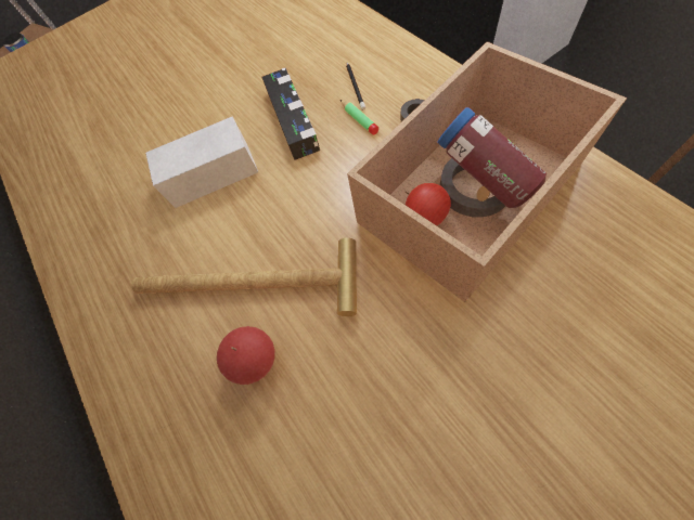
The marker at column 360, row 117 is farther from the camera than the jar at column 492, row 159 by 17.9 centimeters.
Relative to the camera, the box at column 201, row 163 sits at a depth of 57.0 centimeters.
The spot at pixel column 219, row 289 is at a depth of 52.9 centimeters.
